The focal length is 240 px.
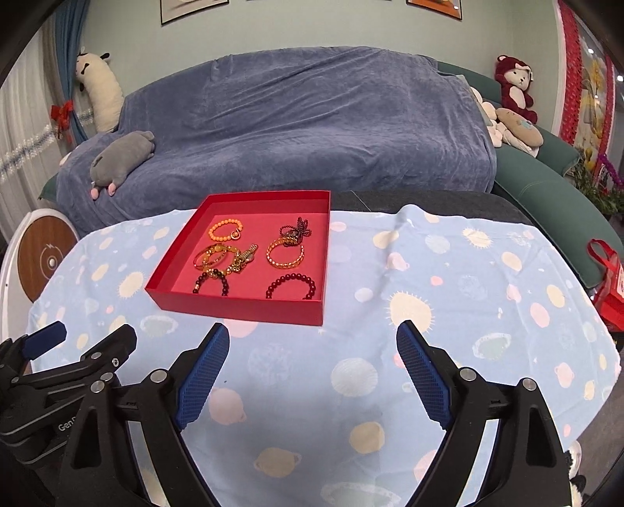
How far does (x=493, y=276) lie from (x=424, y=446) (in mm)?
282

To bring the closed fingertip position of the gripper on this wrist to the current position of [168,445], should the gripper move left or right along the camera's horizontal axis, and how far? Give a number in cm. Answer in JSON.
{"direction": "left", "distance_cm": 4.0}

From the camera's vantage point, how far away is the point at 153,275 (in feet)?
0.95

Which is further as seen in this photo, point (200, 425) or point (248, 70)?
point (248, 70)

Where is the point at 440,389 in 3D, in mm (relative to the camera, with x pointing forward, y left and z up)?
(66, -44, -43)

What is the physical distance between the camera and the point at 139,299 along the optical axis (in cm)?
32.0

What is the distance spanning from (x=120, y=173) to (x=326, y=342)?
1.22m

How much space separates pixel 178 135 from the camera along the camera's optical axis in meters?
1.09

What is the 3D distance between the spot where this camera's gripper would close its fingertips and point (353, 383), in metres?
0.14

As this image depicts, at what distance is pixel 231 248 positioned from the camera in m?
0.38

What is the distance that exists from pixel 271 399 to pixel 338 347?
0.09m

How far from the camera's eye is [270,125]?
3.465 feet

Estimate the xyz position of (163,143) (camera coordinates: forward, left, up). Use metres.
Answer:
(1.097, 0.883, 0.703)

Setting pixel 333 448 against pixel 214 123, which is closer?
pixel 333 448

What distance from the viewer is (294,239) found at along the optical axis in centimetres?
38.3

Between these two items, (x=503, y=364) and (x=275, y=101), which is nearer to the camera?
(x=503, y=364)

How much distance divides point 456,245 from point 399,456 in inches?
13.40

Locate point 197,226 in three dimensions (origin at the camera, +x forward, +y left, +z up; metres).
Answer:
(0.406, 0.213, 0.067)

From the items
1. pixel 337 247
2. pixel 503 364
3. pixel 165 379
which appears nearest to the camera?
pixel 165 379

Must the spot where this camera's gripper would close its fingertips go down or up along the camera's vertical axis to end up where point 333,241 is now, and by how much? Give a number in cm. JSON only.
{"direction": "up", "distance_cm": 7.1}

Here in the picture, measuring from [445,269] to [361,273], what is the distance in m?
0.14

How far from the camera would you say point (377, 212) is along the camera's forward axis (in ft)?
1.48

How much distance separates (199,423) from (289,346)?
0.460ft

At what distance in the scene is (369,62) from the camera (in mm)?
1048

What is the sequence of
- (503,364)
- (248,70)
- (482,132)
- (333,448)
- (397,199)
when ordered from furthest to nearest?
(248,70)
(482,132)
(397,199)
(503,364)
(333,448)

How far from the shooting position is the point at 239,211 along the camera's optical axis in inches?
18.07

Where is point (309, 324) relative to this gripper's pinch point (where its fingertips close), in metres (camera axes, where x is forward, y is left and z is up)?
(0.152, 0.006, -0.037)
